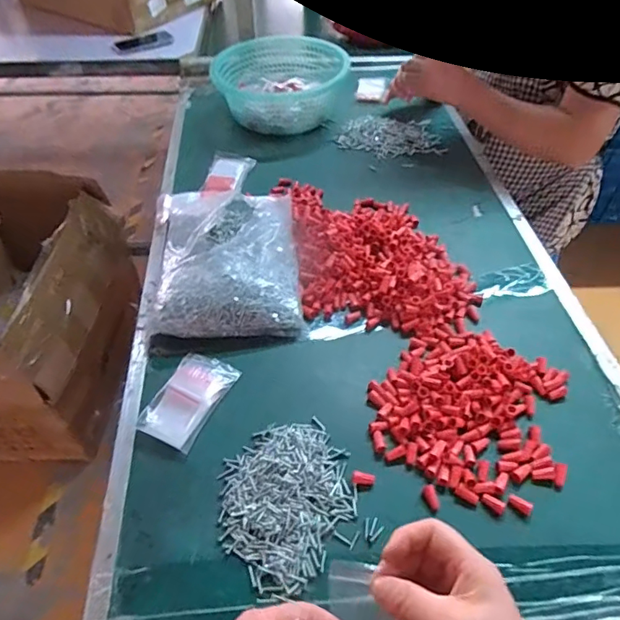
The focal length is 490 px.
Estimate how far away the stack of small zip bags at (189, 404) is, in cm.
57.5
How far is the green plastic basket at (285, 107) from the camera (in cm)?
102.7
